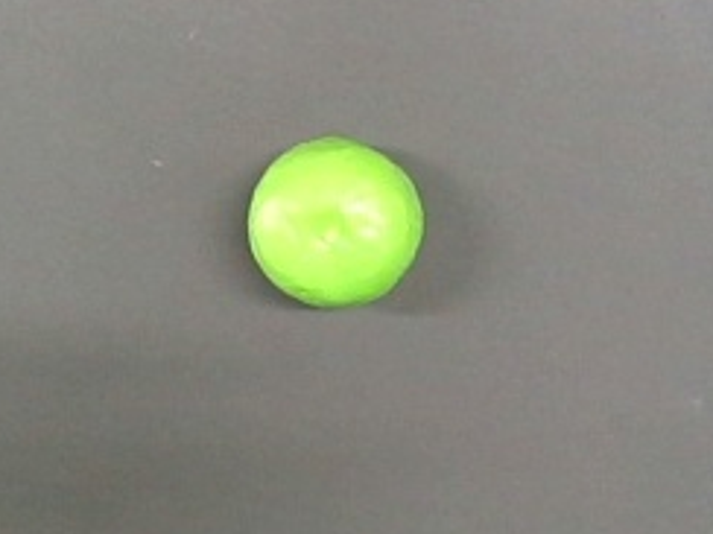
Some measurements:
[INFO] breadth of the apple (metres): 0.078
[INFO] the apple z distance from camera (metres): 0.482
